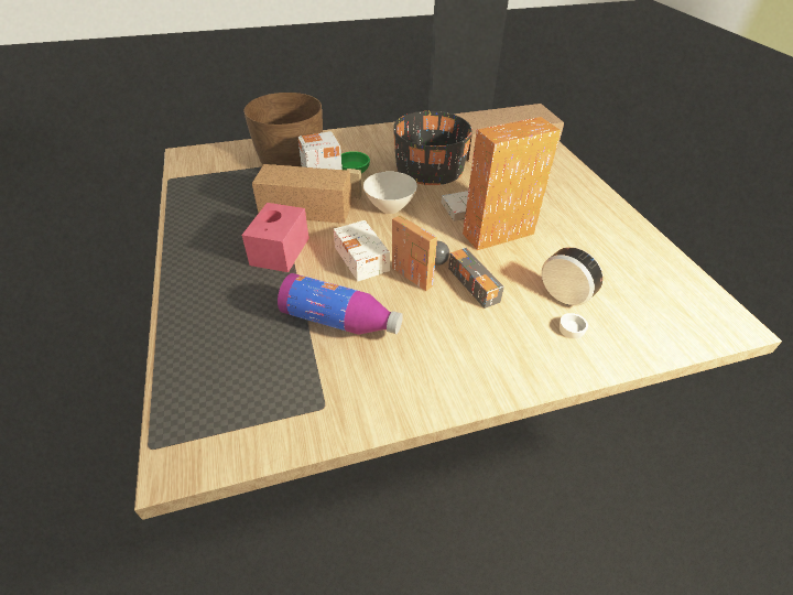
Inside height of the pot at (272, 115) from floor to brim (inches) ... 3.9 inches
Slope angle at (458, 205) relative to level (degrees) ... 1°
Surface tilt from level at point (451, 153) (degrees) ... 86°
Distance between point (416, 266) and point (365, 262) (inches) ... 3.2 inches
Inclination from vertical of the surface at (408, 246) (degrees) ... 0°
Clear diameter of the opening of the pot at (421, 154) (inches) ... 6.0 inches
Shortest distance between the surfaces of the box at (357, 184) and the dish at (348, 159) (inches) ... 2.3 inches
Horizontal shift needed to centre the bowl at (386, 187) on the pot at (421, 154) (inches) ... 6.9 inches
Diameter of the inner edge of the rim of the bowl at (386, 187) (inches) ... 3.8 inches
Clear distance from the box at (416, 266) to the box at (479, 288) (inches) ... 1.8 inches
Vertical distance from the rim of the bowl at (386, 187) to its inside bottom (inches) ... 1.7 inches
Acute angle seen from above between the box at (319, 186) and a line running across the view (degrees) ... 7°
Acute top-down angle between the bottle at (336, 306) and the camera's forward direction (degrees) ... 71°
